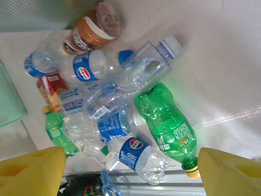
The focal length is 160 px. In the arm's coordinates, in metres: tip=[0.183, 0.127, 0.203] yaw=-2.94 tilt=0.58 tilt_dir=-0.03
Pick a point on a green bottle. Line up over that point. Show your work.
Green bottle: pixel (165, 122)
Spot straight below the gripper: (198, 84)
Error right in the picture ≈ -0.030 m
Error up in the picture ≈ -0.051 m
Picture right, in the arm's axes = (cos(yaw), sin(yaw)) = (cos(-2.94), sin(-2.94)) = (-0.980, -0.200)
Picture up, in the arm's axes = (-sin(yaw), cos(yaw)) = (0.200, -0.980)
Move = error right × picture right + error up × picture up = -0.030 × (-0.980, -0.200) + (-0.051) × (0.200, -0.980) = (0.019, 0.056) m
Goal = tip + move = (0.183, 0.127) + (0.019, 0.056) = (0.202, 0.183) m
Length of the move = √(0.019² + 0.056²) = 0.059 m
Lined up already (within 0.02 m)? 0.059 ≥ 0.02, so no
